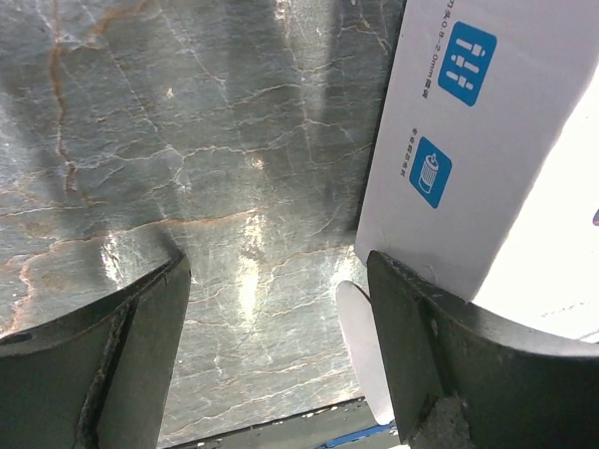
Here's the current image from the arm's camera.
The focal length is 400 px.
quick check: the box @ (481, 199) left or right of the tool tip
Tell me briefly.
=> Confirmed: right.
